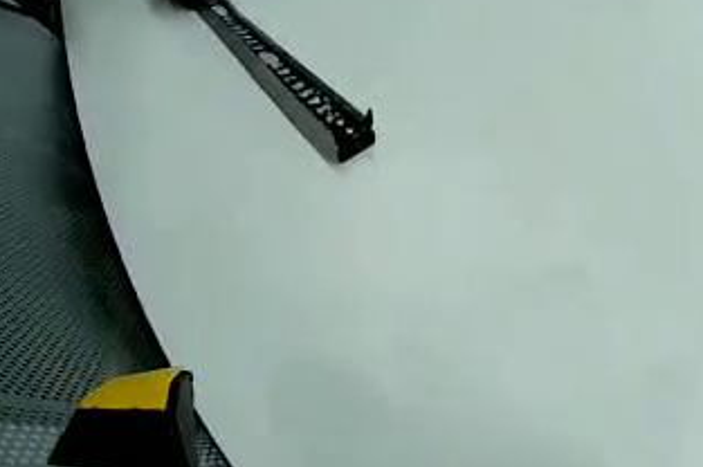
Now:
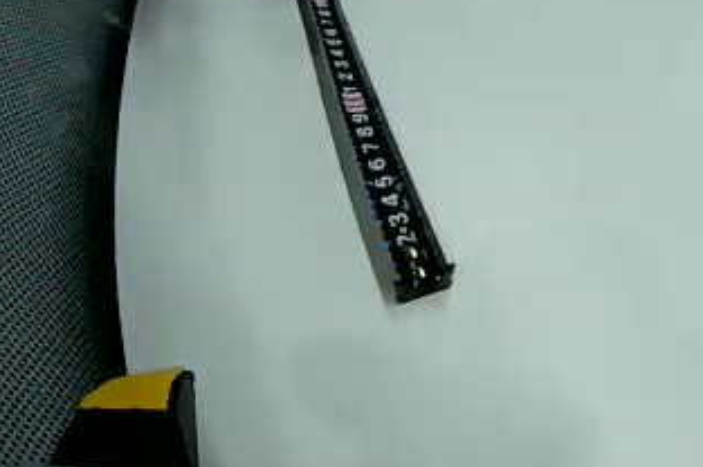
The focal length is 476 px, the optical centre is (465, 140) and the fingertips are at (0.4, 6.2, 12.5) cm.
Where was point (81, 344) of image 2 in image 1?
[81, 294]
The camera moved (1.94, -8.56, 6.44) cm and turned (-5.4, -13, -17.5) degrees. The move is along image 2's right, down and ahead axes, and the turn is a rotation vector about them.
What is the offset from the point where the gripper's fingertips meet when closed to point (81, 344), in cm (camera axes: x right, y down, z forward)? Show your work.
Match in image 1: (81, 294)
Lens distortion: too large to triangulate
Depth by eye ~ 14.7 cm
Right of the camera ~ -17.2 cm
Down from the camera ~ 9.2 cm
From the fingertips = (right, down, depth) - fingertips = (-17.2, 9.2, 14.7) - (0.4, 6.2, 12.5) = (-17.6, 3.0, 2.2) cm
Between the fingers? no
